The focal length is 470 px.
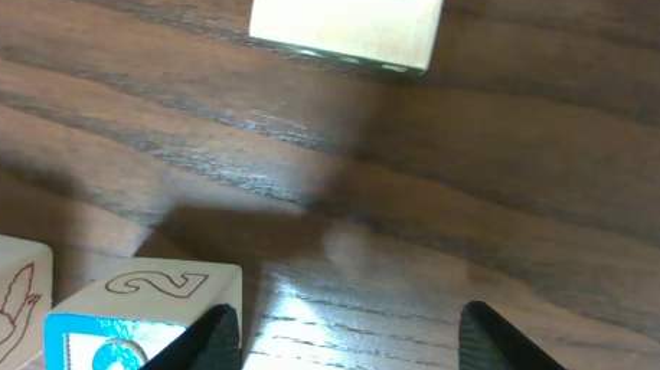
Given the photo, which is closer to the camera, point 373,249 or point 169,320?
point 169,320

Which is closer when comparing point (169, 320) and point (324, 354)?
point (169, 320)

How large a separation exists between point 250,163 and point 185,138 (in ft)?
0.05

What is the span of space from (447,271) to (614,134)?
0.154 ft

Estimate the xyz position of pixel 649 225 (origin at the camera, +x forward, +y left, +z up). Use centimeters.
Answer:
(10.1, -7.0, -0.9)

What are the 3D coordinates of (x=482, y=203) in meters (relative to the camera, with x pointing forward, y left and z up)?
(0.105, -0.034, -0.004)

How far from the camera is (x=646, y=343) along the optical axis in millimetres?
106

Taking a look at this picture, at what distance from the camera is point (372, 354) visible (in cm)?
11.5

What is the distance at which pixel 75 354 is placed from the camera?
9.0 centimetres

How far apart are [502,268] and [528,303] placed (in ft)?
0.03

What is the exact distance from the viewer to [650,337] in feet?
0.35

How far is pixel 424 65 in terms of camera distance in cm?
7.2

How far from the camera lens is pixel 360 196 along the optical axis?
0.11 m

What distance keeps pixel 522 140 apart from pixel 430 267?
0.04 metres

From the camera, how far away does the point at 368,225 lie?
0.358ft

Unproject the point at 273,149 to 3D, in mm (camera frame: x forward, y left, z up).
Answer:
(108, 13, 8)

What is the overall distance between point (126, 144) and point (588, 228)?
10.9cm

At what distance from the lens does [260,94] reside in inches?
4.19

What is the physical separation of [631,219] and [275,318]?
0.279 ft

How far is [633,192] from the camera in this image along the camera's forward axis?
0.10 meters
